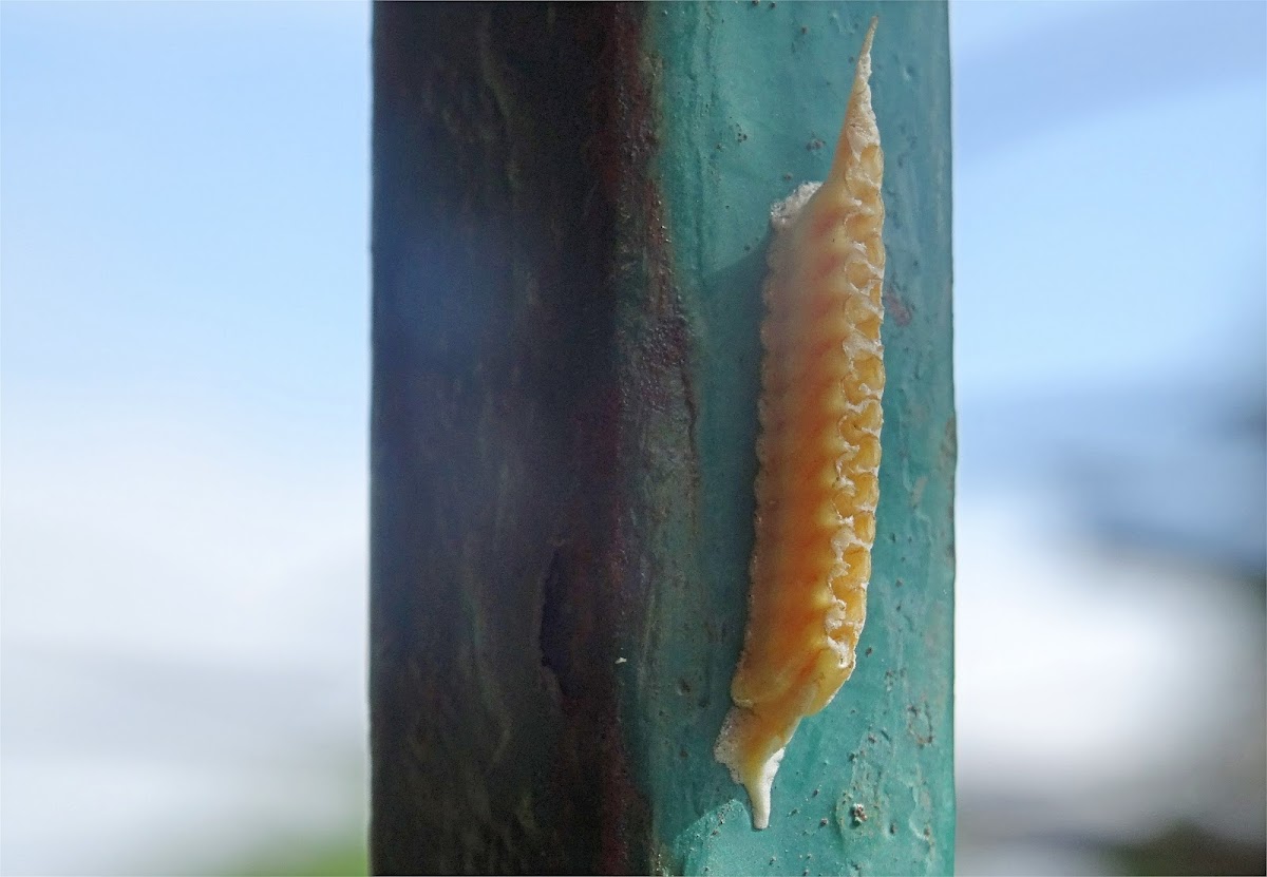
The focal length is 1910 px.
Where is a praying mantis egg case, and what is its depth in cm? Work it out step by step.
Position in the image: (816, 450)
Endpoints: (766, 824), (873, 19)
Size in pixels = sqrt((873 - 766)^2 + (824 - 19)^2) = 812 px
True size: about 4.5 cm
Distance from the camera = focal length * true size / size in pixels = 1910 * 4.5 / 812 = 10.6 cm
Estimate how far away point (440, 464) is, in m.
0.111
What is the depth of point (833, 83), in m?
0.113
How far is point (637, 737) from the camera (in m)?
0.102
